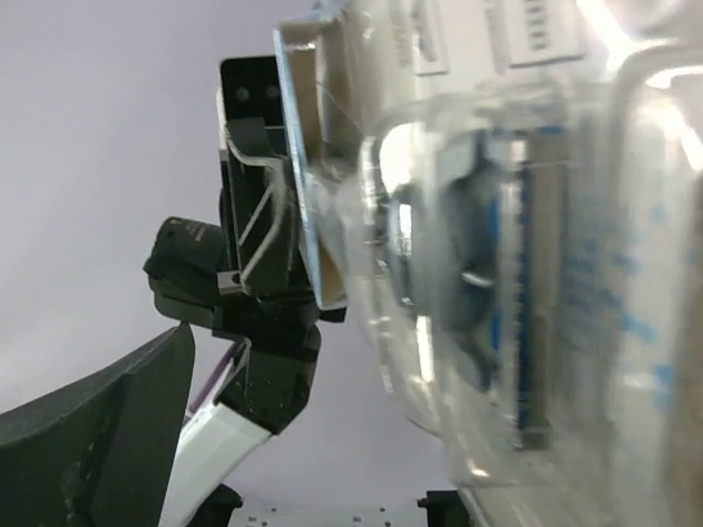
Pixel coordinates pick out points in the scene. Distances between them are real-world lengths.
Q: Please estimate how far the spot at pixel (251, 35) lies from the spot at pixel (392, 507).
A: Roughly 61 centimeters.
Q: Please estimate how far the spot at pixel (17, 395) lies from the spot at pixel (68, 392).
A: Roughly 85 centimeters.
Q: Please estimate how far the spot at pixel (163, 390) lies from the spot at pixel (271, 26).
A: Roughly 67 centimeters.
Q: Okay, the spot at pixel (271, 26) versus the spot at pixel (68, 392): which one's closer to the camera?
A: That would be the spot at pixel (68, 392).
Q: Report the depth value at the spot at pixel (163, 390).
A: The depth is 12 centimeters.
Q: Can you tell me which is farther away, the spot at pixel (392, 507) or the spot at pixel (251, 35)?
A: The spot at pixel (251, 35) is the farther one.
